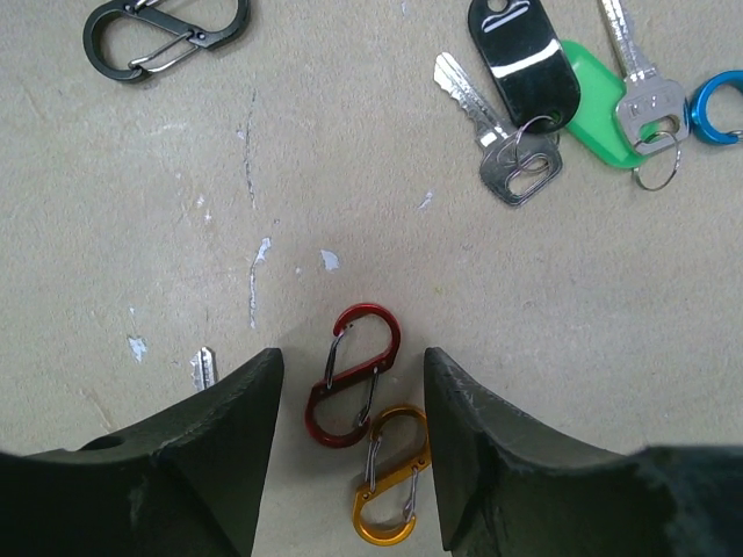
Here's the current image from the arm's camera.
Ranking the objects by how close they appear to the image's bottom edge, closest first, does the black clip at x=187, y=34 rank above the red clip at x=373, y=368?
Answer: no
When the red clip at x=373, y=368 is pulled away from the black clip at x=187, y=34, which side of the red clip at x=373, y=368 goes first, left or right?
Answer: right
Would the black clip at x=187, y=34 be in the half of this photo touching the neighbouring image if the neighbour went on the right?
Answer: no
